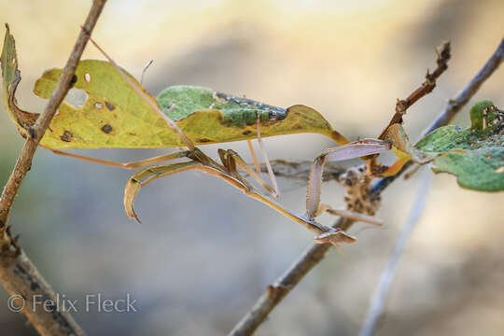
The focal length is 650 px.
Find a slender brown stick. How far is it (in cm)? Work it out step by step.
Location: (423, 88)
Endpoints: (381, 138), (449, 42)
Size in pixels = sqrt((449 - 381)^2 + (138 - 42)^2) = 118 px
Real size: about 2.1 cm
Depth = focal length * real size / size in pixels = 650 * 2.1 / 118 = 11.6 cm
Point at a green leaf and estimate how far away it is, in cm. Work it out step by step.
Location: (176, 102)
Endpoints: (34, 91), (347, 141)
Size in pixels = sqrt((347 - 34)^2 + (141 - 91)^2) = 317 px
Real size: about 5.7 cm
Depth = focal length * real size / size in pixels = 650 * 5.7 / 317 = 11.7 cm
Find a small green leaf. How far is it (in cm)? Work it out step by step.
Location: (471, 149)
Endpoints: (455, 175), (497, 108)
Size in pixels = sqrt((497 - 455)^2 + (175 - 108)^2) = 79 px
Real size: about 1.3 cm
Depth = focal length * real size / size in pixels = 650 * 1.3 / 79 = 10.7 cm
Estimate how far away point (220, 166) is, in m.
0.138
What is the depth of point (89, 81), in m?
0.110
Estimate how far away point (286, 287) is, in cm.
15.3
